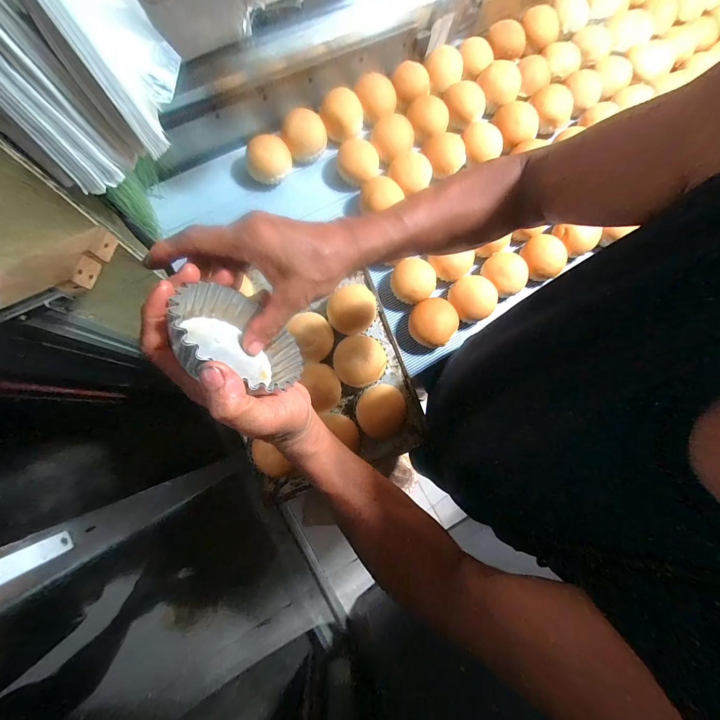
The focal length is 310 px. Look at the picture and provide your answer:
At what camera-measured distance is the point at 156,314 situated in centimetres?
19.5

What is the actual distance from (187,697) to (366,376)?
1294mm

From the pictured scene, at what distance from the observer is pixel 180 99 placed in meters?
0.523

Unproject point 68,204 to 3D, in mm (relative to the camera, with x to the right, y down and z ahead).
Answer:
(-366, -195, 388)

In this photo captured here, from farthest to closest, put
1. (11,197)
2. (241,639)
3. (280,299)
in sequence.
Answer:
(241,639) → (11,197) → (280,299)

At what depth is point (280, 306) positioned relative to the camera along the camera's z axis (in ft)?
0.823

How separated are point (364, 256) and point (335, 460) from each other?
0.180 m

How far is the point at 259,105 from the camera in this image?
60.4cm

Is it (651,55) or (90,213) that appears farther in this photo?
(651,55)

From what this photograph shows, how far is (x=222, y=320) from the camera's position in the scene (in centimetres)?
25.9

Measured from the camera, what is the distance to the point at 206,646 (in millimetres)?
1040

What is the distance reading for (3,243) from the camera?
38.2cm

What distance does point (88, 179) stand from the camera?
38.0 cm

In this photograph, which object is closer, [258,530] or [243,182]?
[243,182]

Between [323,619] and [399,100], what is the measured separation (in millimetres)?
1594

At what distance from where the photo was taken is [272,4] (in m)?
0.503

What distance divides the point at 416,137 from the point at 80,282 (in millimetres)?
663

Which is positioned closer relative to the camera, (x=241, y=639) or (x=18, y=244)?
(x=18, y=244)

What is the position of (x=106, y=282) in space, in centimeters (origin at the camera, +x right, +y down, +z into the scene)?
(-43.3, -13.1, 52.6)

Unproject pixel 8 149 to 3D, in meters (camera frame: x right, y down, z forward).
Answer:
(-0.359, -0.215, 0.316)

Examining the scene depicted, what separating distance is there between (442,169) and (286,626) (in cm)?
151.8

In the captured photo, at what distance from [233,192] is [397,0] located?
1.580ft

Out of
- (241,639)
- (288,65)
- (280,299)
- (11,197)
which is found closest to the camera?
(280,299)
